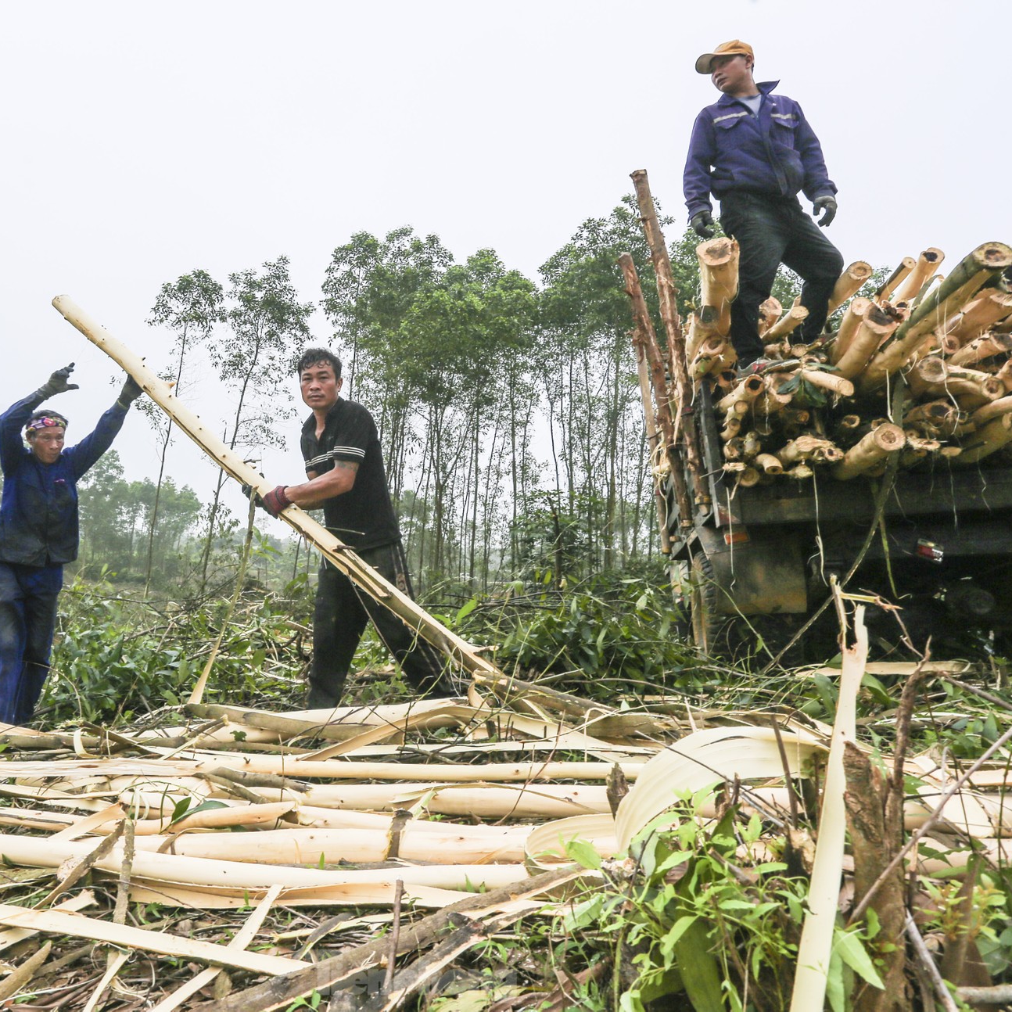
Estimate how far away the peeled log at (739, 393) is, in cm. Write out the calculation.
Edge pixels: (726, 411), (762, 377)
True size ≈ 20.0 cm
Apparent size = sqrt((762 - 726)^2 + (411 - 377)^2) = 50 px
Focal length ≈ 750 px
Depth = focal length * true size / apparent size = 750 * 20.0 / 50 = 300.0 cm
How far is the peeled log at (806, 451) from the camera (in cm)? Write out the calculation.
Edge pixels: (777, 455), (840, 449)
True size ≈ 24.7 cm
Apparent size = sqrt((840 - 777)^2 + (455 - 449)^2) = 63 px
Depth = focal length * true size / apparent size = 750 * 24.7 / 63 = 294.0 cm
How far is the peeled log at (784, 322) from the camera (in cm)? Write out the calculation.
Edge pixels: (765, 341), (805, 307)
True size ≈ 24.6 cm
Apparent size = sqrt((805 - 765)^2 + (341 - 307)^2) = 52 px
Depth = focal length * true size / apparent size = 750 * 24.6 / 52 = 354.8 cm
